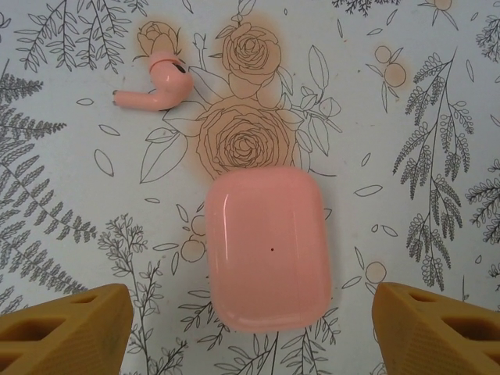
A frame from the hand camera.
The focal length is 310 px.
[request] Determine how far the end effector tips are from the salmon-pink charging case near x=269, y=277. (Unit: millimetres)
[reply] 14 mm.
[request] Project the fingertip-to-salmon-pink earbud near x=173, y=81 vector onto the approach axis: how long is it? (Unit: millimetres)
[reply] 53 mm.
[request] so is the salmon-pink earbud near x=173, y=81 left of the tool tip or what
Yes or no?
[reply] Yes.
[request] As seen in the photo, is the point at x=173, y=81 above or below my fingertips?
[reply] Above.
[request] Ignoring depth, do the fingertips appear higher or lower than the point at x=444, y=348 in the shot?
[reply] Higher.
